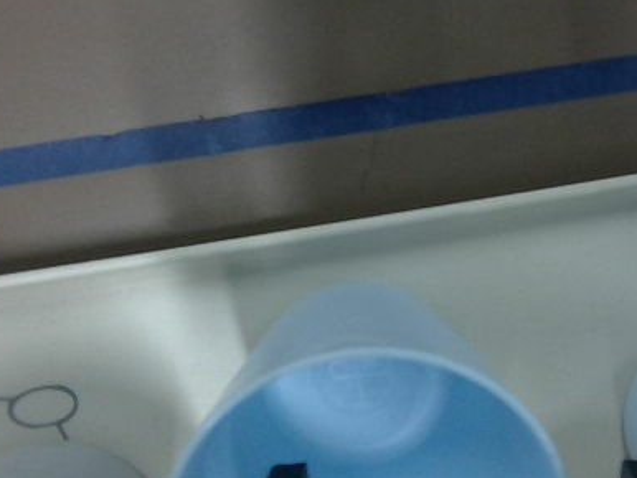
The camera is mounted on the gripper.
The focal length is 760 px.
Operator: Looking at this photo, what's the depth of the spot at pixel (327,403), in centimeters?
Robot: 23.1
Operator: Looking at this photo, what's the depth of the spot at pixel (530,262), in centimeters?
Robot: 22.8
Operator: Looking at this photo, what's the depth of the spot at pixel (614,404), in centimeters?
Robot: 23.6
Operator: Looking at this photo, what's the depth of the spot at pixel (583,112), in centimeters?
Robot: 22.2
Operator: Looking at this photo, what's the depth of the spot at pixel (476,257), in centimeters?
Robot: 22.8
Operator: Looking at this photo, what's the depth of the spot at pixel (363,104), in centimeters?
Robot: 22.4
